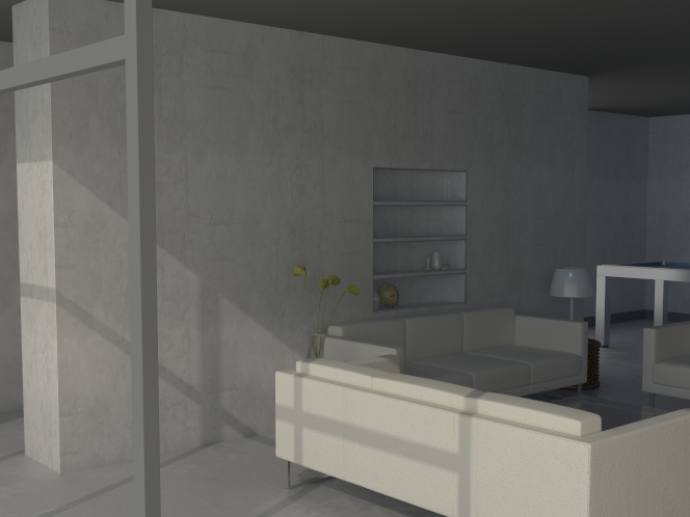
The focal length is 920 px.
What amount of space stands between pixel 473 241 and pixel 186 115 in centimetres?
255

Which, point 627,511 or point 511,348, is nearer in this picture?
point 627,511

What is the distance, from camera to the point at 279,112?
571 centimetres

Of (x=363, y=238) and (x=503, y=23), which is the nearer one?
(x=503, y=23)

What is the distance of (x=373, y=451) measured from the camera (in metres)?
4.06

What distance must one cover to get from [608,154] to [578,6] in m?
6.03

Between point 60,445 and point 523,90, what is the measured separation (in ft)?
14.3

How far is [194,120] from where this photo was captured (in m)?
5.34

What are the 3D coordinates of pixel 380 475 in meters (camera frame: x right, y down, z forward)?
(0.16, 0.96, 4.03)

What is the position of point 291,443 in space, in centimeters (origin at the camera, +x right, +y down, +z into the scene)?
(-26, 91, 453)

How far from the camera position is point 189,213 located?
5342 mm

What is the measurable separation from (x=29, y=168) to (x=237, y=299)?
1.39 metres

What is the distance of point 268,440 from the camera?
5553 mm

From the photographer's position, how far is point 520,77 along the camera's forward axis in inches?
282

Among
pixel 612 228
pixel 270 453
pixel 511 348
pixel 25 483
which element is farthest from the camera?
pixel 612 228

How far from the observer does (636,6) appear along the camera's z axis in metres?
4.99

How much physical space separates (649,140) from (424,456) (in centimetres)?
853

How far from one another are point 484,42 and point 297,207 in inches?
66.1

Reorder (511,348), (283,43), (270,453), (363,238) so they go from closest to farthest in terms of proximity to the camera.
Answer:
1. (270,453)
2. (283,43)
3. (363,238)
4. (511,348)

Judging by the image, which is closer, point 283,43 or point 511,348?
point 283,43

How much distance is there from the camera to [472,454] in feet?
11.8

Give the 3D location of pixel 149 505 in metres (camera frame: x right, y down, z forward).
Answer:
(-0.41, 0.51, 1.92)

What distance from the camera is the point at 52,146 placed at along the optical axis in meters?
4.81
